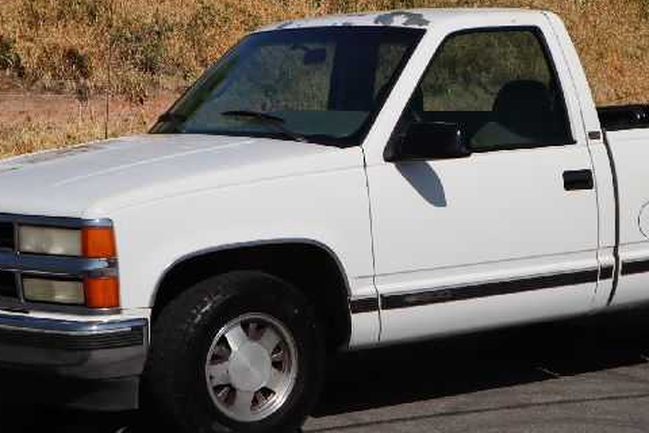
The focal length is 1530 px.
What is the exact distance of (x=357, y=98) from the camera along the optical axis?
23.1 ft

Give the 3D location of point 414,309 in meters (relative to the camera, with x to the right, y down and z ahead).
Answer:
(0.40, 0.41, 6.79)

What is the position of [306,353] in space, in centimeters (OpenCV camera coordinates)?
(-8, 59, 655)

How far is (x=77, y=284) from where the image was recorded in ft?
19.5

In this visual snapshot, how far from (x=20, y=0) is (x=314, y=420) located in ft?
53.9

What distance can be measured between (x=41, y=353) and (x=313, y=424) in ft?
5.27

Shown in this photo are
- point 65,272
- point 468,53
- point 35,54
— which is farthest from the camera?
point 35,54

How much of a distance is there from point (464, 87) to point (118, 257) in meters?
2.50

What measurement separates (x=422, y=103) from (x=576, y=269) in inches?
43.7

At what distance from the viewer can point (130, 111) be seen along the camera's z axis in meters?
18.9

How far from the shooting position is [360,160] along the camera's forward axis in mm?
6655

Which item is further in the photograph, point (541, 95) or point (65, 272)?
point (541, 95)

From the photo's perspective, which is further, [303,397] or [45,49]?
[45,49]

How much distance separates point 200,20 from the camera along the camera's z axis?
21.8 metres

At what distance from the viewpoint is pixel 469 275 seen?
6950 millimetres

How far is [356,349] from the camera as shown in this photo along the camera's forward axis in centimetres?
681

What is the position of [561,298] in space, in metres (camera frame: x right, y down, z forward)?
(1.14, 0.39, 7.31)

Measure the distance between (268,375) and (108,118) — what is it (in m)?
12.3

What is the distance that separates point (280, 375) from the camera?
652 cm

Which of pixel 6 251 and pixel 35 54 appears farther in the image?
pixel 35 54

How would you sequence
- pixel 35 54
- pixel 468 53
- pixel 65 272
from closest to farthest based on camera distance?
pixel 65 272 < pixel 468 53 < pixel 35 54

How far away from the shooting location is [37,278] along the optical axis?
6.04 m

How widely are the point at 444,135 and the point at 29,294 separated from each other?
1903mm
